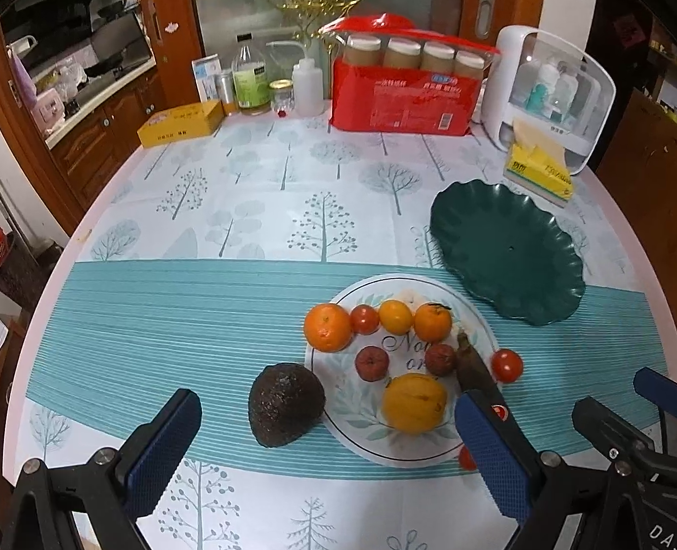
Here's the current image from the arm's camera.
distance from camera to the spot at <296, 370> (millimeters)? Roughly is fine. Just the number.
225
Compute the depth of the spot at <338, 140> in camera coordinates. Give it in millimeters. Roughly is fine. Just the number.
515
What is the distance between the camera and the spot at <473, 233> (millimeters)? Roughly is fine. Just the number.
378
